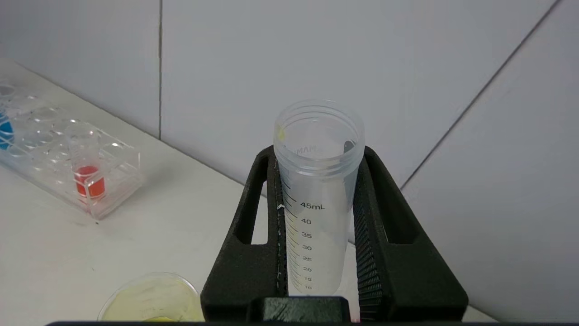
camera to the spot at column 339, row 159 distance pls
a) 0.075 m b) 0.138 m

b)

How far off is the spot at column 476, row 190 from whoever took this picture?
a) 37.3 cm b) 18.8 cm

a)

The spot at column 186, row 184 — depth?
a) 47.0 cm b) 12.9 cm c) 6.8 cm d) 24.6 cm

a)

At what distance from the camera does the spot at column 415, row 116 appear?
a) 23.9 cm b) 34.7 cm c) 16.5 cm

b)

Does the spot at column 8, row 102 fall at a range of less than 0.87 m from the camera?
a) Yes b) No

a)

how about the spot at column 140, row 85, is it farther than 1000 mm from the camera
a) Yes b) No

b)

